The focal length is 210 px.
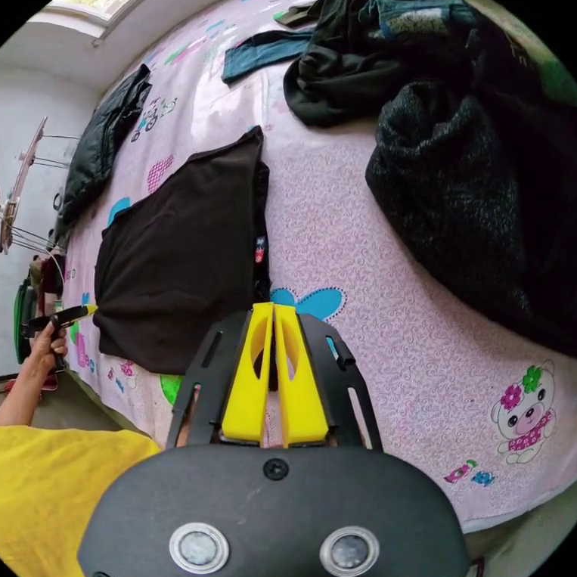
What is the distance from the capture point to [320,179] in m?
0.294

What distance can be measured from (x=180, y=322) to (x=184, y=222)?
186 mm

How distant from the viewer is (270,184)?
31.6 centimetres

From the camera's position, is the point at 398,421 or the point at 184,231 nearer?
the point at 398,421

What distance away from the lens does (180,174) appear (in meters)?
0.377

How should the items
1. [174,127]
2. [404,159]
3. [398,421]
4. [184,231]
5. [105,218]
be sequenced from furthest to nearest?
1. [105,218]
2. [174,127]
3. [184,231]
4. [398,421]
5. [404,159]

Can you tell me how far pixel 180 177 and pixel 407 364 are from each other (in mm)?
520

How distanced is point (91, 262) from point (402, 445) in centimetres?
104.7

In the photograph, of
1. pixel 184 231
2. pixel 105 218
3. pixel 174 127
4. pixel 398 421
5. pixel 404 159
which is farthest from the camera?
pixel 105 218

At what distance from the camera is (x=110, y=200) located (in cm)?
56.7

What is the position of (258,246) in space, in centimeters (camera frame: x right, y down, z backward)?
(-4.0, -5.8, -28.4)

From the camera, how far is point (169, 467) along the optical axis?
36 millimetres

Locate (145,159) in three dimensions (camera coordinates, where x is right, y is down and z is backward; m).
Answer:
(-0.423, -0.407, -0.489)

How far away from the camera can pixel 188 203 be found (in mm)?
359

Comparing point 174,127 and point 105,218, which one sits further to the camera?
point 105,218

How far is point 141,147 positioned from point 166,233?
45.8 cm

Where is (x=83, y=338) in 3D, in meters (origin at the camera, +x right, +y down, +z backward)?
(-0.865, 0.197, -0.615)

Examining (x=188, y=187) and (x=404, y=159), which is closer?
(x=404, y=159)

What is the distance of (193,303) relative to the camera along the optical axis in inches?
13.13

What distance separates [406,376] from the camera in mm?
238

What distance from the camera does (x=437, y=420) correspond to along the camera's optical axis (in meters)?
0.212

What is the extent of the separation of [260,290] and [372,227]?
17.1 cm

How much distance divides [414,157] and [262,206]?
0.692 ft
